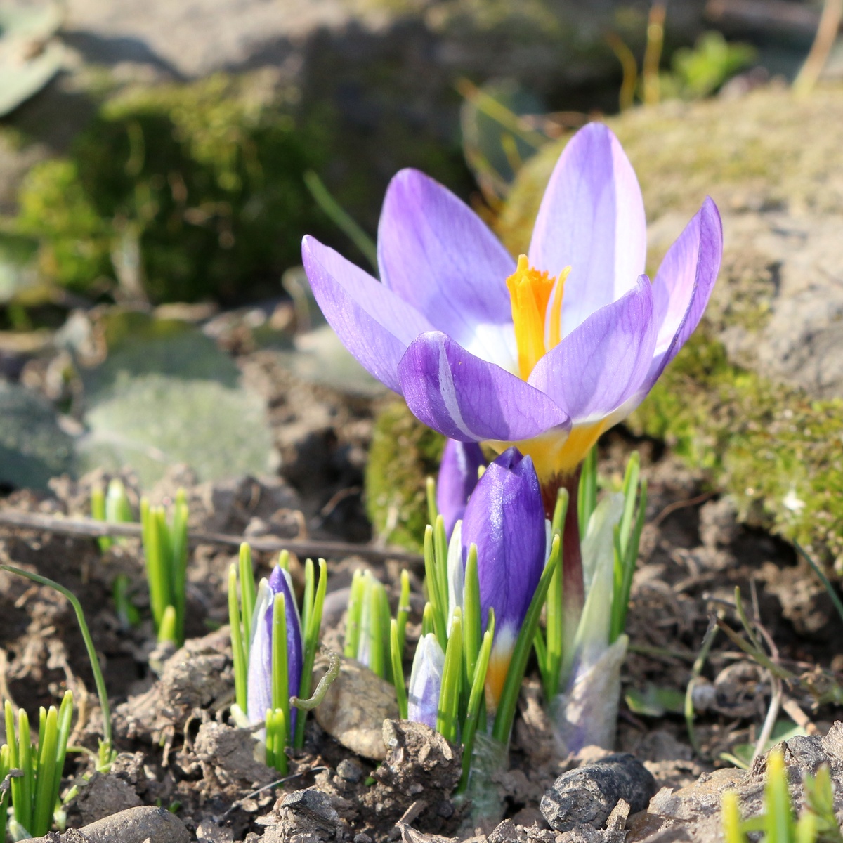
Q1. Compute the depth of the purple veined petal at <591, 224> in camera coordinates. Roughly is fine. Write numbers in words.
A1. twenty-two centimetres

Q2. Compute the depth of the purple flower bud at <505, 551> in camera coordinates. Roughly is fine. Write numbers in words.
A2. nineteen centimetres

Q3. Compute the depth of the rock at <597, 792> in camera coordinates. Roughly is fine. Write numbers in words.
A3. nineteen centimetres

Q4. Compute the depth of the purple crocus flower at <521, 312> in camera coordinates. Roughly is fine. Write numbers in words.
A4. twenty centimetres

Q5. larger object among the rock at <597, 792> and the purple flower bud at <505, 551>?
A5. the purple flower bud

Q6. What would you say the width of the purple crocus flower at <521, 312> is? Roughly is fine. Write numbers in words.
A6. six centimetres

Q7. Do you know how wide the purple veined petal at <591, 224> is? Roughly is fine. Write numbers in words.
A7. two centimetres

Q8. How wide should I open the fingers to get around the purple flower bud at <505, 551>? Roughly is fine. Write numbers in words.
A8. one centimetre

